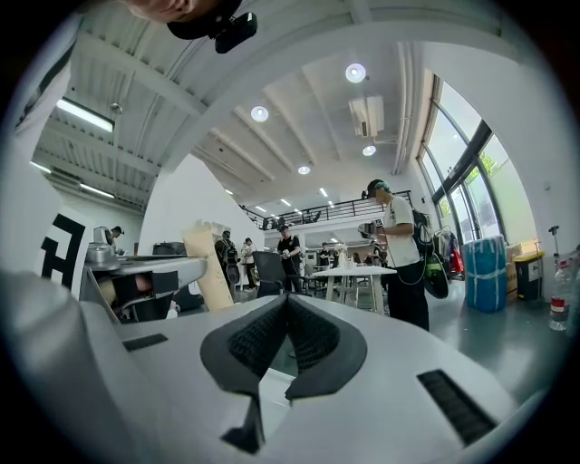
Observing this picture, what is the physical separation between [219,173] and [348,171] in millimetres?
6403

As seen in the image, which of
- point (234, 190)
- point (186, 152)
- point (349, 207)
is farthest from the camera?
point (234, 190)

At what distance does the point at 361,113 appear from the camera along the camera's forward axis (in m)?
3.040

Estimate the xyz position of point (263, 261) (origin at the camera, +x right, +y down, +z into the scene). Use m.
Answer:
(-0.350, 0.403, 1.669)

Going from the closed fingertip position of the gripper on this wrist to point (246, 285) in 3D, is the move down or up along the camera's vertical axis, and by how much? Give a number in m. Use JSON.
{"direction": "down", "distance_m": 1.673}

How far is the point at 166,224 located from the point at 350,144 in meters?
6.596

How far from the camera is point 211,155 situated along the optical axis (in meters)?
5.350

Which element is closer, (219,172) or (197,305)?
(197,305)

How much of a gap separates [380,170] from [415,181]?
1589 millimetres

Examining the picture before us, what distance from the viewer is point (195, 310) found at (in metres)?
1.681

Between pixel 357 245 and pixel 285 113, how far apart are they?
250.03 inches

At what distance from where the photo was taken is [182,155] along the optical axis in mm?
1645

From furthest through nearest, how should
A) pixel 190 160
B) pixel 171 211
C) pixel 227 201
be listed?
pixel 227 201 → pixel 190 160 → pixel 171 211

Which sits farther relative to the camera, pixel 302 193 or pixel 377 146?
pixel 302 193

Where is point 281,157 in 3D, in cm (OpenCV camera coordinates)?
(-44.1, -326.8, 575.4)

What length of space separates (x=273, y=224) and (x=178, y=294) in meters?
6.714

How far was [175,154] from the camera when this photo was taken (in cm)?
161.5

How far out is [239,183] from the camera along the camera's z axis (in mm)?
7433

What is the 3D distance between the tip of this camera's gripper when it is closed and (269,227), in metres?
8.371

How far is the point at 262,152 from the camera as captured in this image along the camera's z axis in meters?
5.635

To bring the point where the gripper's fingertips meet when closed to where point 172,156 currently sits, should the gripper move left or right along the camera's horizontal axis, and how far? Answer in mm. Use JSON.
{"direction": "left", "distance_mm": 1930}

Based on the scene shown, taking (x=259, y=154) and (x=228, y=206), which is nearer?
(x=228, y=206)

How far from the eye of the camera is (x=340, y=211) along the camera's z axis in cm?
590.0

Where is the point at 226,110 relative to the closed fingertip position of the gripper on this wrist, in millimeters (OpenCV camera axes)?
(-691, -1335, 1000)

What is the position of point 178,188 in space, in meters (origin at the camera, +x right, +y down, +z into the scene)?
(-2.594, -0.958, 2.572)

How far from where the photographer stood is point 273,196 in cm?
742.8

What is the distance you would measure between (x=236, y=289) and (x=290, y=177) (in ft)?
19.186
